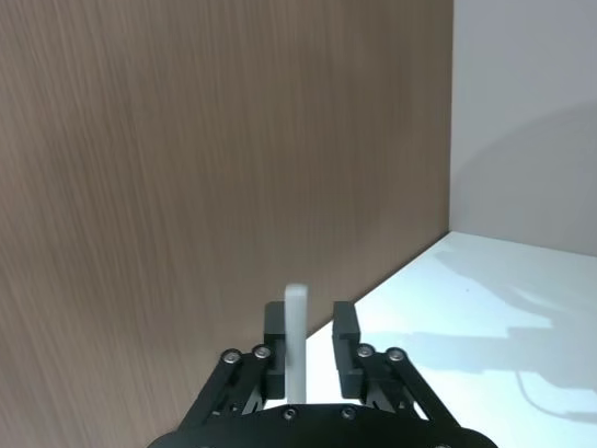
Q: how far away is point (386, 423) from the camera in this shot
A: 132 mm
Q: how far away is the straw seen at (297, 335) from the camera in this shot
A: 164 mm
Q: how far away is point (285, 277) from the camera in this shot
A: 488 mm
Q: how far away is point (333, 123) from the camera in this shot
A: 499 mm
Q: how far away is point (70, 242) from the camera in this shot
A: 303 mm
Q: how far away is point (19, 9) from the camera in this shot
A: 256 mm
